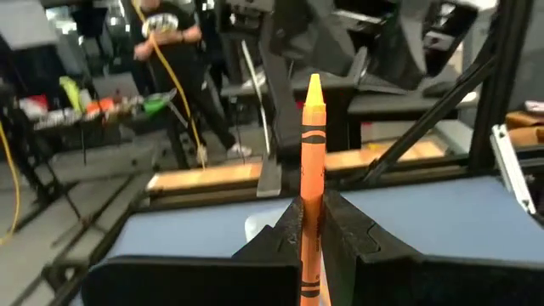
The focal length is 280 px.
So how far away from us is the spot at pixel (457, 218) in this picture? Answer in a sentence.

The camera sees the spot at pixel (457, 218) at a depth of 0.44 metres.

Report the depth value at the orange crayon @ (312, 161). Answer in a sentence.

The orange crayon @ (312, 161) is at a depth of 0.10 metres.

I'm trying to figure out if the spot at pixel (453, 44) or the spot at pixel (88, 53) is closer to the camera. Which? Answer in a sentence.

Weighing the spot at pixel (453, 44) against the spot at pixel (88, 53) for camera distance, the nearer is the spot at pixel (453, 44).

Compare the depth of the spot at pixel (145, 182) and the spot at pixel (266, 42); which is closer to the camera? Answer in a sentence.

Of the spot at pixel (145, 182) and the spot at pixel (266, 42), nearest the camera position is the spot at pixel (266, 42).

Calculate the distance from the orange crayon @ (312, 161) to the spot at pixel (76, 178). Answer in a sentence.

The orange crayon @ (312, 161) and the spot at pixel (76, 178) are 3.42 metres apart.

How distant is the spot at pixel (135, 178) from the spot at pixel (266, 42)? Answer in a sentence.

The real-world distance between the spot at pixel (266, 42) and the spot at pixel (135, 178) is approximately 2.77 metres.

